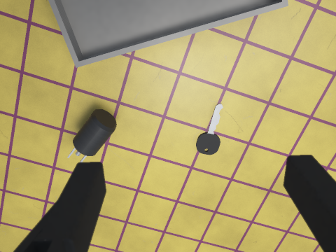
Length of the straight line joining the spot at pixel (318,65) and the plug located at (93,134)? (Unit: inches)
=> 8.8 in
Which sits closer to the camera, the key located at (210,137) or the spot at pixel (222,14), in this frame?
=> The spot at pixel (222,14) is nearer.
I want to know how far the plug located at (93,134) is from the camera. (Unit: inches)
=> I'd say 11.0 in.
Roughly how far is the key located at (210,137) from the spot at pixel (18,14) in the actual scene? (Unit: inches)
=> It comes to 8.5 in.
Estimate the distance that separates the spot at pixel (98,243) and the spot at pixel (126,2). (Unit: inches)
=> It comes to 11.2 in.
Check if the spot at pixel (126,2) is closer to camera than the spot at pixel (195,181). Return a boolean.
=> true
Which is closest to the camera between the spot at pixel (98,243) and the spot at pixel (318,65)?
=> The spot at pixel (318,65) is in front.
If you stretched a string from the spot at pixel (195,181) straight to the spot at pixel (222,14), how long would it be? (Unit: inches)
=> approx 7.0 in
